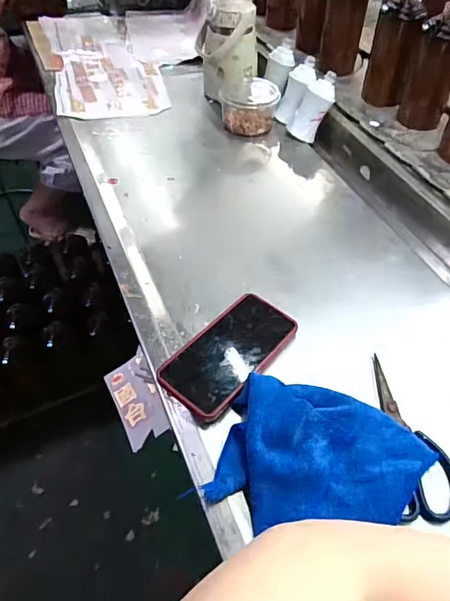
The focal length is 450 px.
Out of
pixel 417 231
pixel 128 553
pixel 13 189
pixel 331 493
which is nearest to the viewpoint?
pixel 331 493

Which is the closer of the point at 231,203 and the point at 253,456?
the point at 253,456

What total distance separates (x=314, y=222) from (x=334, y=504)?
1.403 feet

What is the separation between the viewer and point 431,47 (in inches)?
29.13

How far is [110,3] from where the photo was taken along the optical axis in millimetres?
1270

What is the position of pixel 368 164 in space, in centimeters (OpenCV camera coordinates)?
(25.0, -23.6, 77.2)

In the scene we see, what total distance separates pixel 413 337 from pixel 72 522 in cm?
88.4

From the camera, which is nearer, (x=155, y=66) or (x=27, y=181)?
(x=155, y=66)

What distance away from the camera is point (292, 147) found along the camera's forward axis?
840mm

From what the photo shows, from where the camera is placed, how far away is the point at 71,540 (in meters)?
1.023

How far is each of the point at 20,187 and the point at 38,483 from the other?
0.930 metres

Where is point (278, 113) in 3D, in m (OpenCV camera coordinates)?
(0.105, -0.367, 0.877)

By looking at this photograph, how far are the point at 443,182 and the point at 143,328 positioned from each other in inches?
21.03

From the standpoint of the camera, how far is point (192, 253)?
24.77 inches

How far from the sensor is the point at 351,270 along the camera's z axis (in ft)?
2.069

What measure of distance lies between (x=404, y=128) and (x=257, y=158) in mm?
288

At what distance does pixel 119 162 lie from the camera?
0.772 meters

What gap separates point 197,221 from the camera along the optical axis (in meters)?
0.679

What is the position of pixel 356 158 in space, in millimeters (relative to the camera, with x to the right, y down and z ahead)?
(234, -254, 794)

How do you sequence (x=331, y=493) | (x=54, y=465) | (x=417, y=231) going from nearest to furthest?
(x=331, y=493), (x=417, y=231), (x=54, y=465)

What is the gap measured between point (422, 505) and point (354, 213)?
44.8 centimetres

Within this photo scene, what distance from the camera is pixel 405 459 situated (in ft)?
1.388

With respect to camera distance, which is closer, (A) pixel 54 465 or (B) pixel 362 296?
(B) pixel 362 296
